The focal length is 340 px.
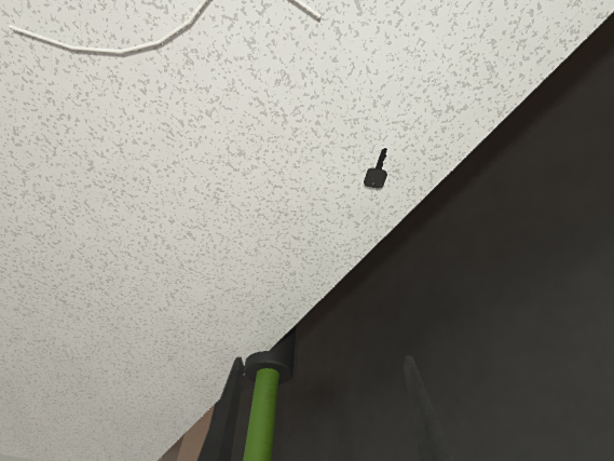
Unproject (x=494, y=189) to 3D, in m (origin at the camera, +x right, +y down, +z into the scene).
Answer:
(0.313, -0.068, 0.556)

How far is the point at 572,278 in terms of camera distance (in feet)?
1.284

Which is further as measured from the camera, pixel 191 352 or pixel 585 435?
pixel 191 352

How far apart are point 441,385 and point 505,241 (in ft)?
0.755

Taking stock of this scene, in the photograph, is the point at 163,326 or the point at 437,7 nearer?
the point at 437,7

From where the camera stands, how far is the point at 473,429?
1.388ft

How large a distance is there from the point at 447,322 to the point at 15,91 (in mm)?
603

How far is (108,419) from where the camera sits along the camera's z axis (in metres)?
0.832

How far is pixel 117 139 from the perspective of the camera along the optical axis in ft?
1.196

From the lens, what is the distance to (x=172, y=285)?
1.683 ft

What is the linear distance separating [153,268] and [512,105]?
48.1 cm

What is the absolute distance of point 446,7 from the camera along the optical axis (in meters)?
0.273

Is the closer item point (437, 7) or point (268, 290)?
point (437, 7)

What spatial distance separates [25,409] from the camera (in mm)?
809

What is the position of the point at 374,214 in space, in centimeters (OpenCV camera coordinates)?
(8.3, -2.0, 41.4)

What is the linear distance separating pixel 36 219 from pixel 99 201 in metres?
0.096

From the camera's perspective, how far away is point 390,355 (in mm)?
612

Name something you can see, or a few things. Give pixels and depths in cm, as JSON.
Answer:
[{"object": "key", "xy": [377, 173], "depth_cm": 37.3}]
